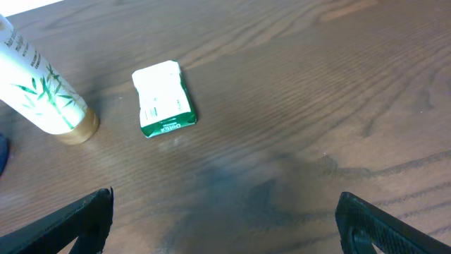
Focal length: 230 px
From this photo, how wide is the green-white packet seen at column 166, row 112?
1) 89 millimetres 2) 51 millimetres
2) 51 millimetres
